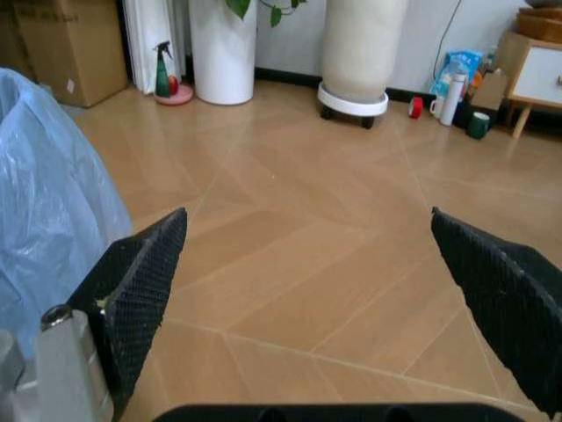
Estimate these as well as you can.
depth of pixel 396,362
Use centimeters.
Roughly 64.7 centimeters.

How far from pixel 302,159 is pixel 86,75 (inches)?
Roughly 44.7 inches.

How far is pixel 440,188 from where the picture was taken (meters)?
Roughly 1.189 meters.

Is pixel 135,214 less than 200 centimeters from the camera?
Yes.

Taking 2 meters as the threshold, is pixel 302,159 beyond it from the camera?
No.

